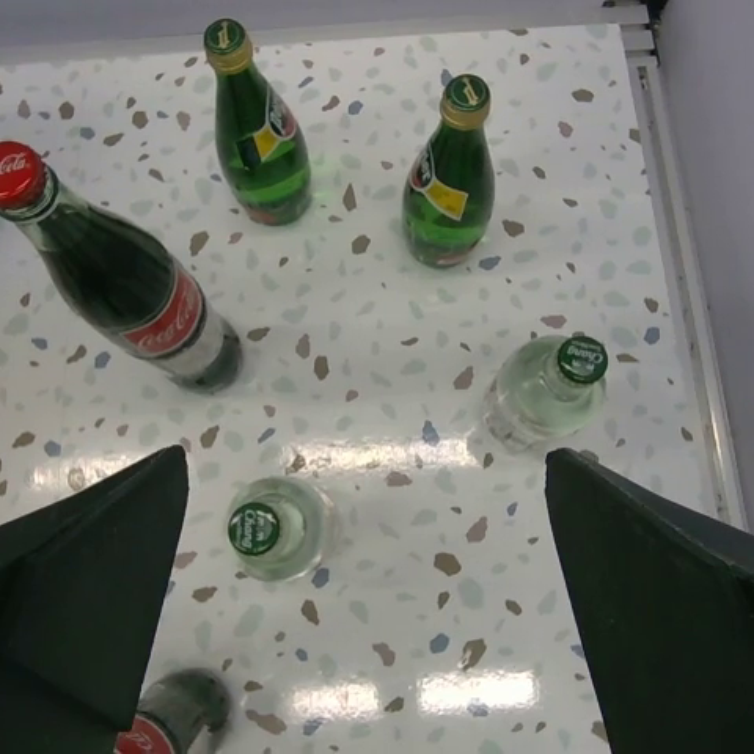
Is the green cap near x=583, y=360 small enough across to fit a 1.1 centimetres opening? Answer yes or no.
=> No
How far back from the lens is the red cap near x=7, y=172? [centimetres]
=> 23.5 centimetres
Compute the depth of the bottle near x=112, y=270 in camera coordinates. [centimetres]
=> 30.2 centimetres
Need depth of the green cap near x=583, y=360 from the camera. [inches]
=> 13.0 inches
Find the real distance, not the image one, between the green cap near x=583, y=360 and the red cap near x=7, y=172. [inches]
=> 11.0 inches
